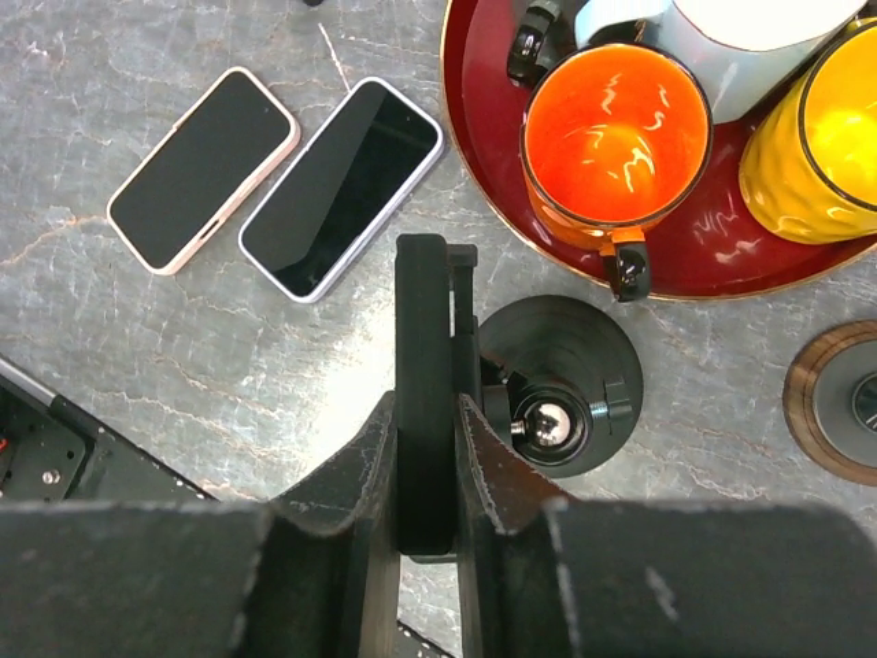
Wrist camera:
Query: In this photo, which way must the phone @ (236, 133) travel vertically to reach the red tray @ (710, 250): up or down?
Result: down
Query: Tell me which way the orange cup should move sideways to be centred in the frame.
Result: left
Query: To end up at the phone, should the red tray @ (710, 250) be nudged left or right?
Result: left
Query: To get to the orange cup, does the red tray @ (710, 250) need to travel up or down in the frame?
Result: up
